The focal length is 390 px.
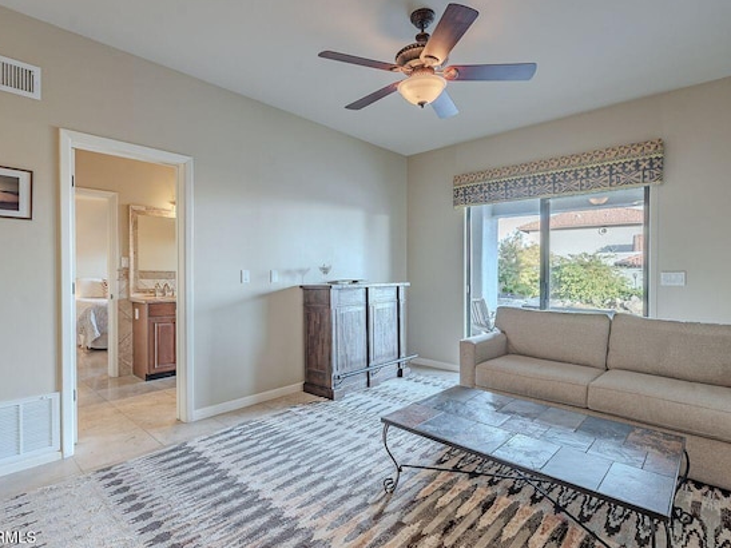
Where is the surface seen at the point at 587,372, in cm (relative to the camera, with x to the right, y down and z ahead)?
(163, 72, 282)

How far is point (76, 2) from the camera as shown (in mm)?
2351

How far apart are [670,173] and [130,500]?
4776 mm

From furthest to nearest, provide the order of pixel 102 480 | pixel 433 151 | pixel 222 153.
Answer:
pixel 433 151, pixel 222 153, pixel 102 480

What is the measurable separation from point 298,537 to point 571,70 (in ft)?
12.1

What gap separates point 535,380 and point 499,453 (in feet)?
4.18

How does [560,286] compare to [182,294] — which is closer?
[182,294]

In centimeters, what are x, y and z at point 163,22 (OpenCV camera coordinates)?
(-131, -164, 254)

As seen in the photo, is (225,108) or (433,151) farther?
(433,151)

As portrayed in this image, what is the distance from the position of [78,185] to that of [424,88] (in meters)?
4.11

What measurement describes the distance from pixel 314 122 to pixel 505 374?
127 inches

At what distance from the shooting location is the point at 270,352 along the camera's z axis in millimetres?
3826

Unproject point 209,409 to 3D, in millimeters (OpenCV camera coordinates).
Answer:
(-1351, 1174, 3338)

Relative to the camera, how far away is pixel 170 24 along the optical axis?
101 inches

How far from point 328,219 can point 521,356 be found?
2.49 m

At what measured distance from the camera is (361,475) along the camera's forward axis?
2335 millimetres

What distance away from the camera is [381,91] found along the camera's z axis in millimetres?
2477

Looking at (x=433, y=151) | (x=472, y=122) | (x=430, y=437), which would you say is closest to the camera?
(x=430, y=437)

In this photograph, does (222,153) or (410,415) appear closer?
(410,415)

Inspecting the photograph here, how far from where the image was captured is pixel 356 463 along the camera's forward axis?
8.15 ft

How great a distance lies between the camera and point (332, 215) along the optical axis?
4.49 meters

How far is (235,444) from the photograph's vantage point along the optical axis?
2773mm

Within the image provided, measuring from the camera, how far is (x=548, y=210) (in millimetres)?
4309
